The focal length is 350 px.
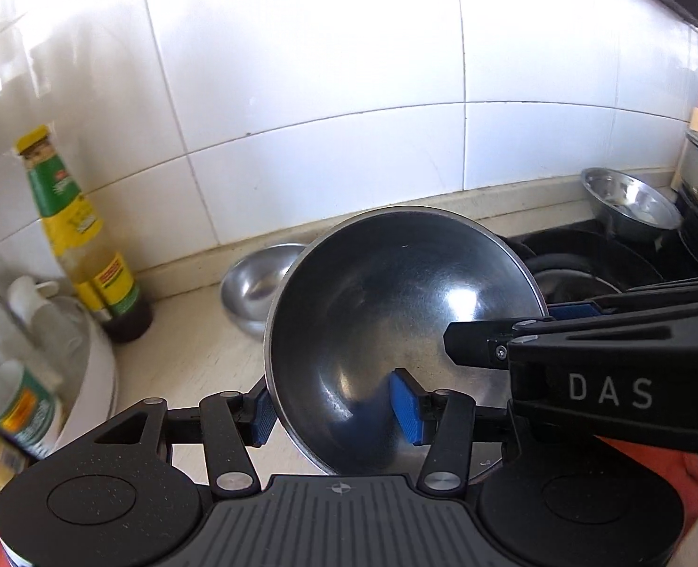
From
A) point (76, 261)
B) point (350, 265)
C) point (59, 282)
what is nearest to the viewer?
point (350, 265)

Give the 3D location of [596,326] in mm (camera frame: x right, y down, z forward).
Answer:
(66, 11, 76)

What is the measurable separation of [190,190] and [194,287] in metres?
0.125

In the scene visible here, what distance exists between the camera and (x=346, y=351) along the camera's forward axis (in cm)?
15.1

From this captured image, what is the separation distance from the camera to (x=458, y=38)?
1.048 feet

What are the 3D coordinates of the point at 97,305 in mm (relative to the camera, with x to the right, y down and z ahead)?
(-274, 22, 314)

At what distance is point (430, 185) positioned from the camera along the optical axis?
43.6 centimetres

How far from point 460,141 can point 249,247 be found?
29.2 cm

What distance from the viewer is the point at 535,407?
0.077 metres

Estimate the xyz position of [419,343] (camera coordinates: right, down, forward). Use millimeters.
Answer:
(32, 27, 158)

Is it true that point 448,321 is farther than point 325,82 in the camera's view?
No

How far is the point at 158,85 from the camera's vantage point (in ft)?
0.909

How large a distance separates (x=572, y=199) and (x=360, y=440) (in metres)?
0.552

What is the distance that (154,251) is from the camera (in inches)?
15.24

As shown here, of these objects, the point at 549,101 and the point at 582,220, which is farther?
the point at 582,220

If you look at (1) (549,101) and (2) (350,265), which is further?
(1) (549,101)

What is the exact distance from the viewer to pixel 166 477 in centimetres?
5.5

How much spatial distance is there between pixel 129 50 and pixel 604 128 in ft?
2.219

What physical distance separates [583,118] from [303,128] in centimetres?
43.2

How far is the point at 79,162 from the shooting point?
290 millimetres

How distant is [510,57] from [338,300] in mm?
408

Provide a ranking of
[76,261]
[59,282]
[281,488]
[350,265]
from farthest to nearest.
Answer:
[59,282]
[76,261]
[350,265]
[281,488]

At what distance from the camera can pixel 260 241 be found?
41.1 cm
